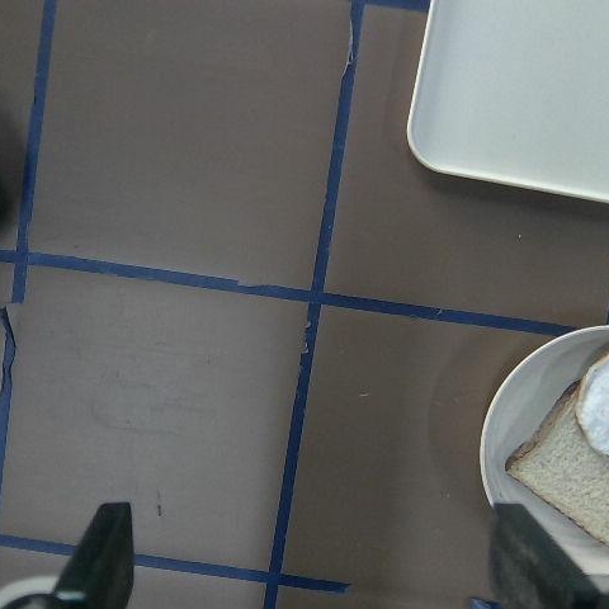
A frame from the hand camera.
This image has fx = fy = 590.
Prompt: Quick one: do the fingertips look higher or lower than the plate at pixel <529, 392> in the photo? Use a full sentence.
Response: In the photo, the fingertips appear lower than the plate at pixel <529, 392>.

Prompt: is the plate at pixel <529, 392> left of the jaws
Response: no

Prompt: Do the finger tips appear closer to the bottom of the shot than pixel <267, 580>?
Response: No.

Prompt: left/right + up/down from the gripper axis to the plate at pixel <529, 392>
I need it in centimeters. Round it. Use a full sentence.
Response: The in-plane displacement from the gripper axis to the plate at pixel <529, 392> amounts to 20 cm right and 5 cm down.

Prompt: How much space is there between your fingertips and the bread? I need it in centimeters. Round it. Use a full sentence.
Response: The bread sits 41 cm from the gripper's fingertips.

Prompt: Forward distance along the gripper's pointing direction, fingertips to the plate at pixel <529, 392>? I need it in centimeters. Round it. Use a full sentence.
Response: Along where the gripper points, the separation between its tips and the plate at pixel <529, 392> is 31 cm.

